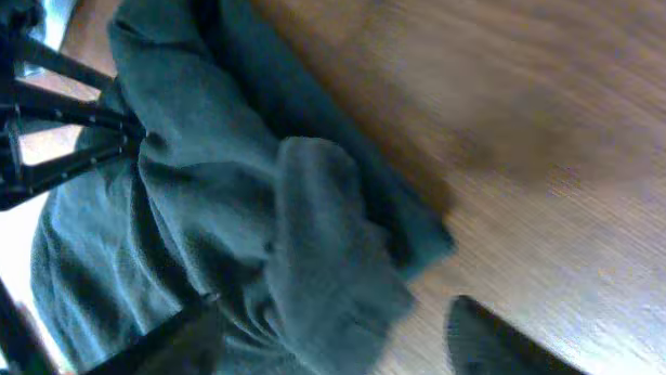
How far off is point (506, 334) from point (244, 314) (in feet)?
0.385

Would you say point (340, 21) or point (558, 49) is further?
point (340, 21)

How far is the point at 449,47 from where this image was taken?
0.435ft

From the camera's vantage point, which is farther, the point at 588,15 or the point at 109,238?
the point at 109,238

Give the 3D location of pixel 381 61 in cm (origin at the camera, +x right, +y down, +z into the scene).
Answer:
(2.1, -5.3, 14.8)

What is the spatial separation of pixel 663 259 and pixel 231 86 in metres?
0.171

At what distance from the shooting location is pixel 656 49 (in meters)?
0.102

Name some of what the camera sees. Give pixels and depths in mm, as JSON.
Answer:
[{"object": "shirt", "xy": [328, 260], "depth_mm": 118}]

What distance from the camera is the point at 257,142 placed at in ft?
0.473

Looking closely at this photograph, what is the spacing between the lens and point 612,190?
112mm

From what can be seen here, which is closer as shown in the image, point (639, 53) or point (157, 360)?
point (157, 360)

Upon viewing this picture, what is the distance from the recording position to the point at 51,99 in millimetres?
163

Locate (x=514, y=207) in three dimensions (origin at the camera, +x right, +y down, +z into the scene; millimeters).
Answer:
(67, 7, 128)

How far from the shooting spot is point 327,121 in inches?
6.07

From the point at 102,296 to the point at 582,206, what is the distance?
0.264 meters

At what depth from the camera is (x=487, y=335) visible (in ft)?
0.232

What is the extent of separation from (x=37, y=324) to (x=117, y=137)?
35.4cm

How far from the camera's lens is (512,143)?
126 mm
